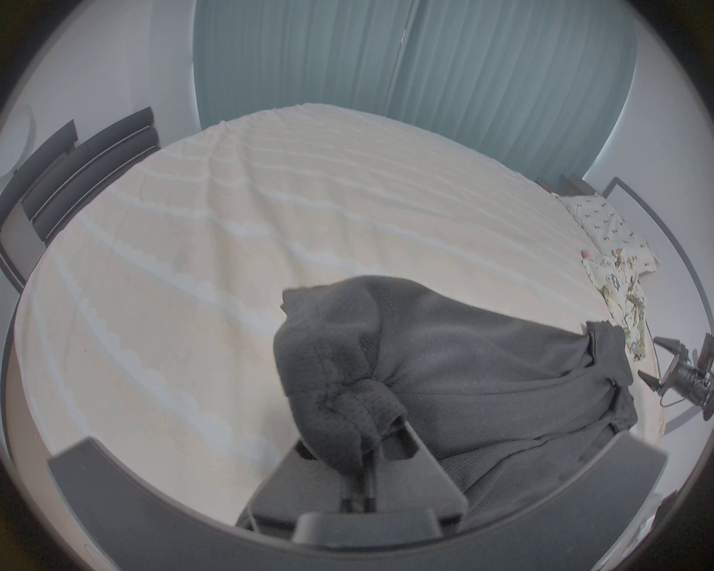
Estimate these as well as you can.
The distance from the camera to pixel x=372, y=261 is 16.9 centimetres.
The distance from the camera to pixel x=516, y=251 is 24.9 centimetres.
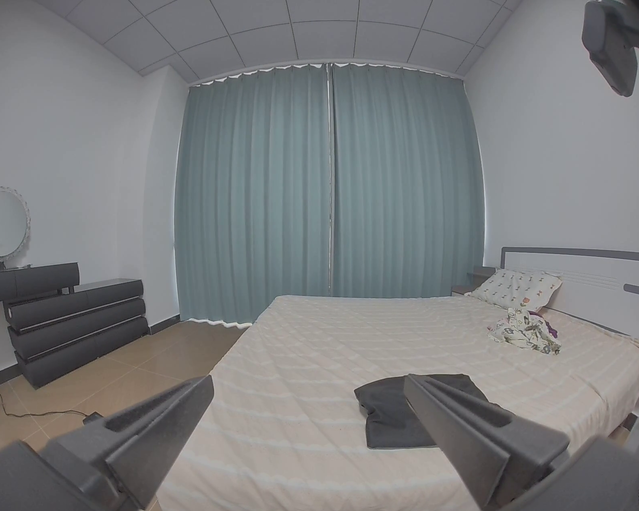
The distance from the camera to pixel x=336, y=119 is 193.3 centimetres.
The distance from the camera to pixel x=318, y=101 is 192.6 centimetres.
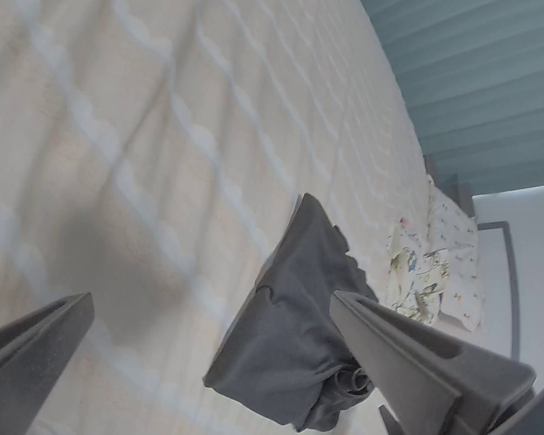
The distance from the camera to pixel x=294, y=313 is 26.0 centimetres.
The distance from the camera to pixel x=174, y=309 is 17.0 centimetres.
